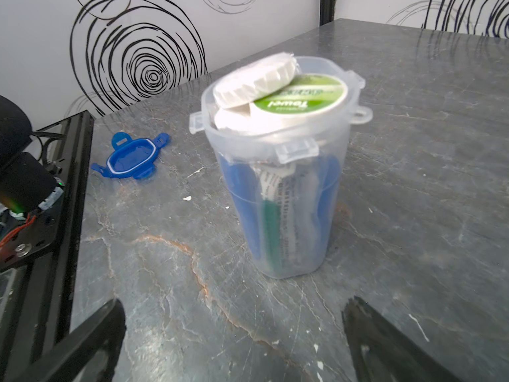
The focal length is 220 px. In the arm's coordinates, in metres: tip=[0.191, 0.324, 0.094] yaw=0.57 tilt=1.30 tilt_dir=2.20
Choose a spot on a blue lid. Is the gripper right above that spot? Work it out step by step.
Blue lid: pixel (129, 162)
Going straight down, the gripper lands at: (262, 361)
Offset right in the image ≈ -0.192 m
Offset up in the image ≈ 0.245 m
Image right, in the arm's axes = (cos(yaw), sin(yaw)) = (cos(0.57), sin(0.57)) = (0.842, 0.540)
Image up, in the arm's axes = (-sin(yaw), cos(yaw)) = (-0.540, 0.842)
Move = offset right · image right + offset up · image up = -0.192 · (0.842, 0.540) + 0.245 · (-0.540, 0.842) = (-0.294, 0.103) m
Target = tip + move = (0.191, 0.324) + (-0.294, 0.103) = (-0.103, 0.427) m
Distance to move = √((-0.294)² + 0.103²) = 0.312 m
Lined up (within 0.02 m)? 0.312 ≥ 0.02, so no
